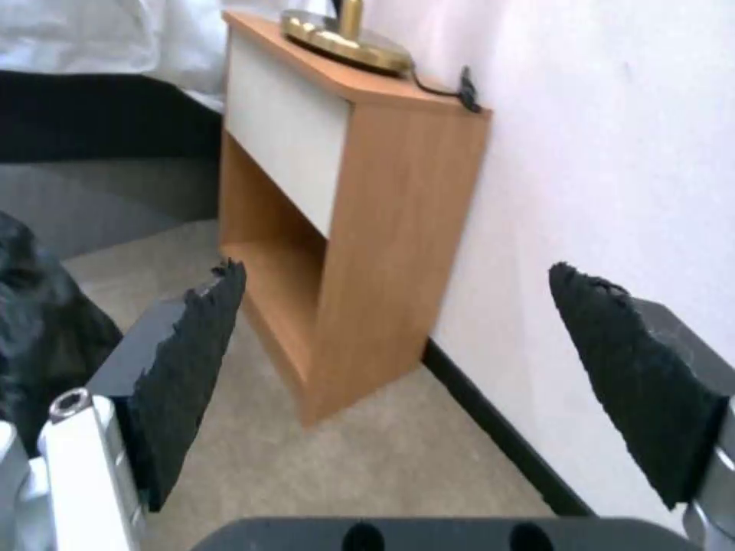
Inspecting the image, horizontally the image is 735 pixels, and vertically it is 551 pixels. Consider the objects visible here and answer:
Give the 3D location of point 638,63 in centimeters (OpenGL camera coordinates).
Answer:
(35.5, 21.4, -48.6)

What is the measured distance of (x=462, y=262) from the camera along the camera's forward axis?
0.740m

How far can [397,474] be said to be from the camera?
24.87 inches

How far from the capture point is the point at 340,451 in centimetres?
63.2

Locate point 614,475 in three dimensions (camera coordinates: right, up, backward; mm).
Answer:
(382, -230, -575)

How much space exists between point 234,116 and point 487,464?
2.231 feet

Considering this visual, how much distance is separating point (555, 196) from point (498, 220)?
10.4cm

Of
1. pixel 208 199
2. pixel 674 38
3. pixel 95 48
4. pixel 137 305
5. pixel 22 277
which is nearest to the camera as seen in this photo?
pixel 22 277

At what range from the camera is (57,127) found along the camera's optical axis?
2.132 ft

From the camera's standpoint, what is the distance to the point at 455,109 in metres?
0.579

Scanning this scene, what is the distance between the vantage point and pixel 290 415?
25.90 inches

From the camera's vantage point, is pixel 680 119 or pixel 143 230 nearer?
pixel 680 119

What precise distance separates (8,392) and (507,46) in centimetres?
69.5

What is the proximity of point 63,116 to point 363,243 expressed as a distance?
22.16 inches

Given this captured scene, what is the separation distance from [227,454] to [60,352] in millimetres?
334

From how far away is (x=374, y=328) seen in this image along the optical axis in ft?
2.188

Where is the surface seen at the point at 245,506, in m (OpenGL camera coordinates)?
(-0.176, -0.245, -0.530)

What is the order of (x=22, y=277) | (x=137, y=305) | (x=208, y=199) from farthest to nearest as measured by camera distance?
(x=208, y=199) > (x=137, y=305) > (x=22, y=277)

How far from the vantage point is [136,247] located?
868mm

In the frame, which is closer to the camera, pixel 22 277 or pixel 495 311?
pixel 22 277

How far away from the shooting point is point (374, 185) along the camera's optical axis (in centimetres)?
53.0

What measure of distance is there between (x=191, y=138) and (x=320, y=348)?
0.488 metres
